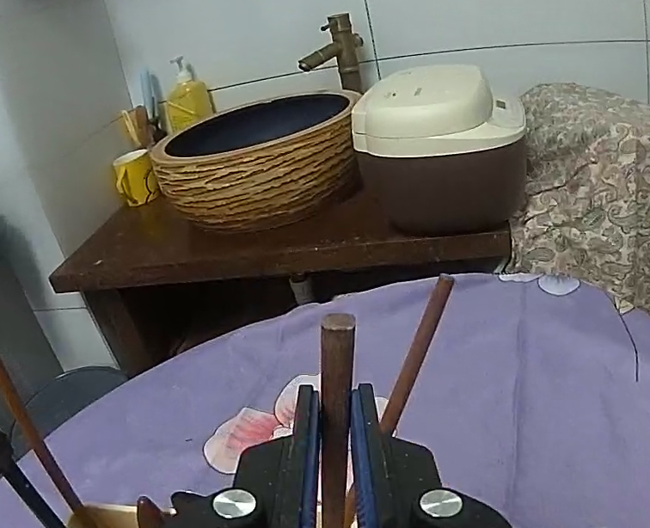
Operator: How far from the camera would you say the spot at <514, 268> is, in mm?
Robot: 696 millimetres
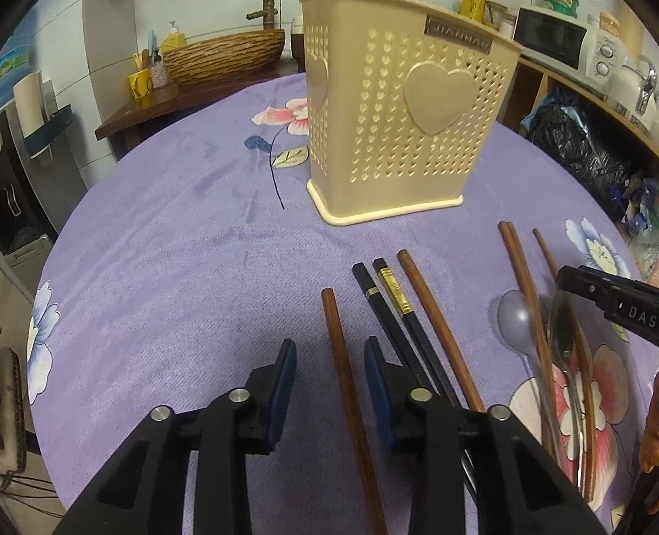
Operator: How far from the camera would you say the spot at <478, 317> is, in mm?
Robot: 147 millimetres
